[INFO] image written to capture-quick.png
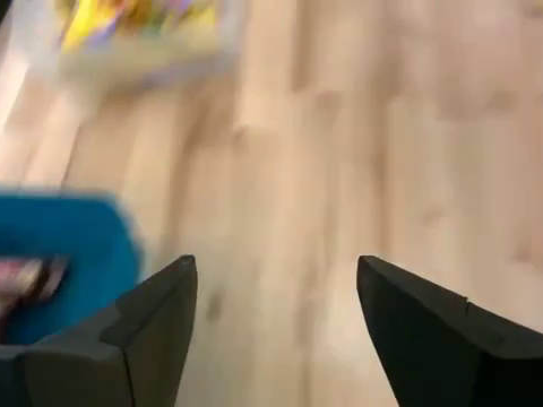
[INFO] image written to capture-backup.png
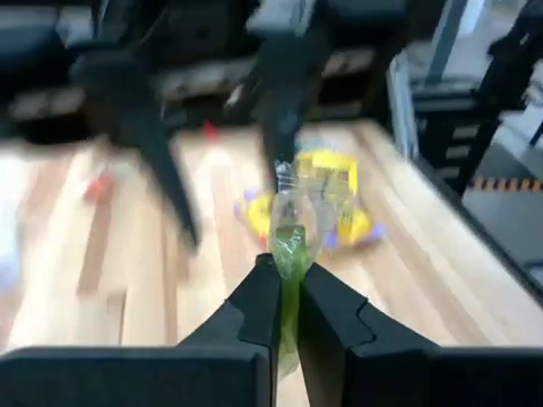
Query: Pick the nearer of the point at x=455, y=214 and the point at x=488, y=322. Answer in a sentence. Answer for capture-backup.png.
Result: Pretty sure it's the point at x=488, y=322.
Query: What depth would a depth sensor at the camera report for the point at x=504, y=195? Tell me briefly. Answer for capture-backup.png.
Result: Maybe 1906 mm.
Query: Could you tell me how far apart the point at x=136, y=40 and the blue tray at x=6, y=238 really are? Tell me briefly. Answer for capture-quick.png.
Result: roughly 194 mm
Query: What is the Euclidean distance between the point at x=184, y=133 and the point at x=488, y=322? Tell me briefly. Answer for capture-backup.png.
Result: Roughly 437 mm.
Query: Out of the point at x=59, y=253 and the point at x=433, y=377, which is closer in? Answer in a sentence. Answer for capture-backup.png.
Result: The point at x=433, y=377 is closer to the camera.
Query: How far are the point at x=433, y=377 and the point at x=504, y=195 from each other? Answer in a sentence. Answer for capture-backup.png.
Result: My estimate is 2203 mm.
